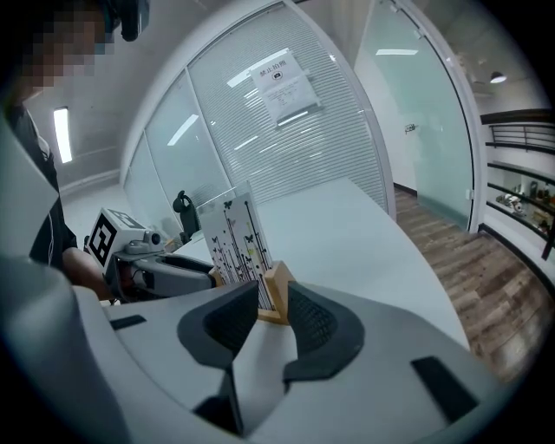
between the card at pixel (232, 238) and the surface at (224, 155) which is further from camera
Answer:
the surface at (224, 155)
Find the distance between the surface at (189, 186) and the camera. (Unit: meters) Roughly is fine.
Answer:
1.23 meters
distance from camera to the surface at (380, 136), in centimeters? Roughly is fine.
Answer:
59 centimeters
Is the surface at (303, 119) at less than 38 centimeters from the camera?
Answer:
no
